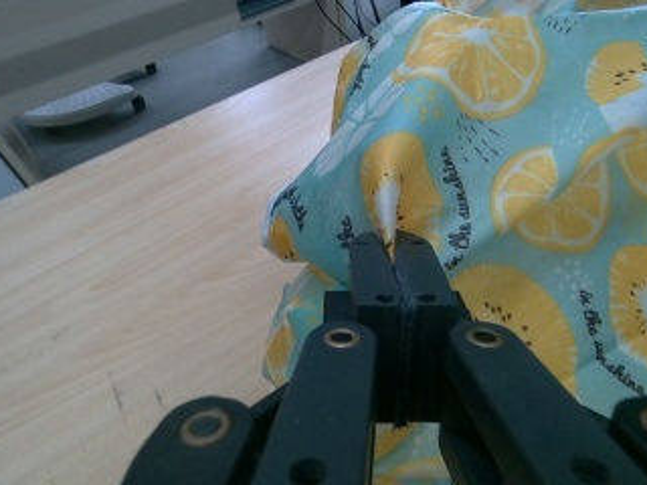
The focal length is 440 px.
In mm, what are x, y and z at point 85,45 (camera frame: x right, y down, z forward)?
(-633, -527, 1189)

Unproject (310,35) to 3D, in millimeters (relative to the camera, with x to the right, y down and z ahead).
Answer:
(-50, -810, 1715)

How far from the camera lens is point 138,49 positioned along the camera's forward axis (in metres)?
1.274

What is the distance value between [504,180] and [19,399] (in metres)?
0.304

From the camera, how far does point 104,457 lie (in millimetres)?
242

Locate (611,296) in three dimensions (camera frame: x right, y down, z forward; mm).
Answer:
(93, 17, 137)

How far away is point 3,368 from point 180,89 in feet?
5.633

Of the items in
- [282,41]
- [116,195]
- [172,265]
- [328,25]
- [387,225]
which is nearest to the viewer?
[387,225]

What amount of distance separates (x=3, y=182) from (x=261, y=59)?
1.123m

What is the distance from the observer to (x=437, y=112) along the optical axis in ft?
0.401

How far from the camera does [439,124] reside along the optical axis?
4.84 inches

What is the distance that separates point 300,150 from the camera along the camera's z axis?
420mm

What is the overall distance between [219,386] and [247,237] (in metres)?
0.123

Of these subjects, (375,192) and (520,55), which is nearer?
(375,192)

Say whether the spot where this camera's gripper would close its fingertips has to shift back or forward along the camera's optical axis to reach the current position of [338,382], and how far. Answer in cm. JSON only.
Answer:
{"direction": "back", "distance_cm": 5.2}

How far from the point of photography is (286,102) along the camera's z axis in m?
0.488

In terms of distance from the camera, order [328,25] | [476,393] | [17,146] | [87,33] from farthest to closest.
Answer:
[328,25], [17,146], [87,33], [476,393]

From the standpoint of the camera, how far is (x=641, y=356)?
135 mm

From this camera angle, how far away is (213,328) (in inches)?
11.45

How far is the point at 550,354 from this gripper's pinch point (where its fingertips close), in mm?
59

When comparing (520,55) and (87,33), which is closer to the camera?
(520,55)

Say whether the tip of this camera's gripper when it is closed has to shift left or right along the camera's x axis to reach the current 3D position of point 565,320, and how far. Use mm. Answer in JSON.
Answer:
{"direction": "right", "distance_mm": 58}

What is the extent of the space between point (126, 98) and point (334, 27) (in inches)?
32.67

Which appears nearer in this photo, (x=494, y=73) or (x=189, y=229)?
(x=494, y=73)

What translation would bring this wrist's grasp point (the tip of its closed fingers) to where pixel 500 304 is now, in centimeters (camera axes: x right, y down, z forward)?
(3.7, 1.0, 1.1)

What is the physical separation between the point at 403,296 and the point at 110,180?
0.412 meters

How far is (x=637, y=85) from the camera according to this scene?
0.440 ft
